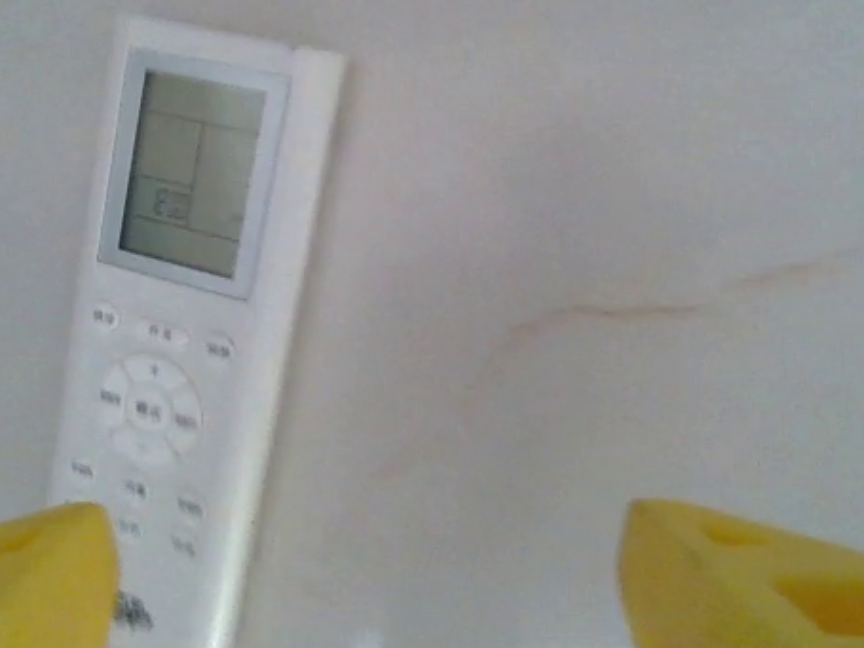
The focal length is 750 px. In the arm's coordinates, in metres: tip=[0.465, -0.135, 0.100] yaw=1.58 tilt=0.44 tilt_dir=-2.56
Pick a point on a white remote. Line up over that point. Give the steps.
White remote: at (192, 348)
Spot straight below the gripper: (455, 380)
Gap right in the picture ≈ -0.060 m
Gap up in the picture ≈ 0.009 m
Picture right, in the arm's axes = (cos(yaw), sin(yaw)) = (cos(1.58), sin(1.58)) = (-0.009, 1.000)
Picture up, in the arm's axes = (-sin(yaw), cos(yaw)) = (-1.000, -0.009)
Move = gap right × picture right + gap up × picture up = -0.060 × (-0.009, 1.000) + 0.009 × (-1.000, -0.009) = (-0.008, -0.060) m
Goal = tip + move = (0.465, -0.135) + (-0.008, -0.060) = (0.457, -0.195) m
Length of the move = √((-0.008)² + (-0.060)²) = 0.061 m
Lined up already (within 0.02 m)? 0.061 ≥ 0.02, so no
